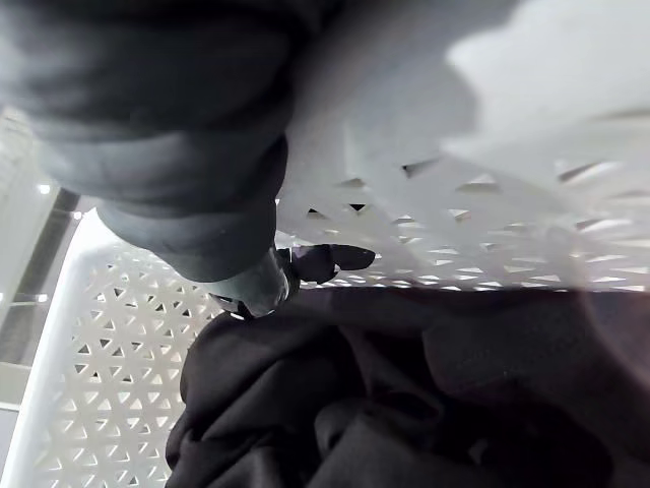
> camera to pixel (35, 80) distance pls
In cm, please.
~3.9 cm
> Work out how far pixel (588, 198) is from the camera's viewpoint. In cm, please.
~7.4 cm
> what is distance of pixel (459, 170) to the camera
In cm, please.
~7.4 cm
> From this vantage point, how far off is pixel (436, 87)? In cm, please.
~5.2 cm
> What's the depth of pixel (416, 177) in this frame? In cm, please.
~7.8 cm
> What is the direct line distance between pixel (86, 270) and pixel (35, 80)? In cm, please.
~15.3 cm
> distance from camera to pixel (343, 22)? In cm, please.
~4.3 cm
